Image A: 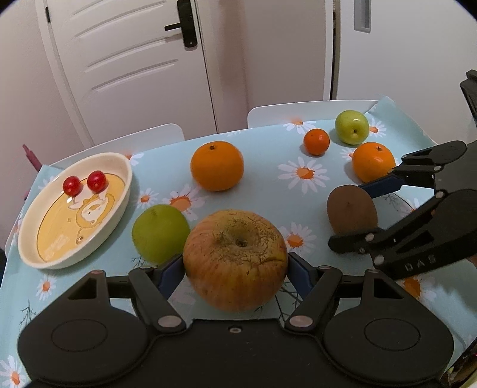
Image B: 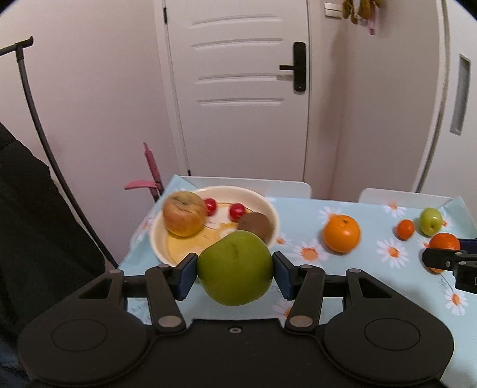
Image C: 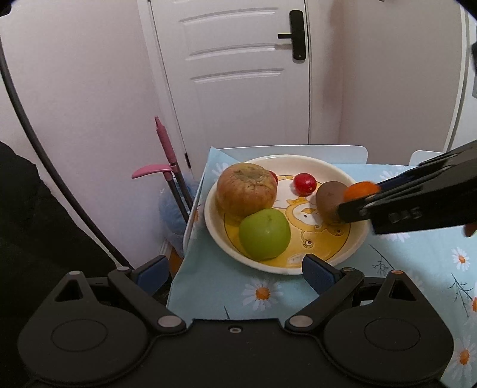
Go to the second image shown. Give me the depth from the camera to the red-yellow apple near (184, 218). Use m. 0.32 meters
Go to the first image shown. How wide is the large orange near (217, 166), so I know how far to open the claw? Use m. 0.06 meters
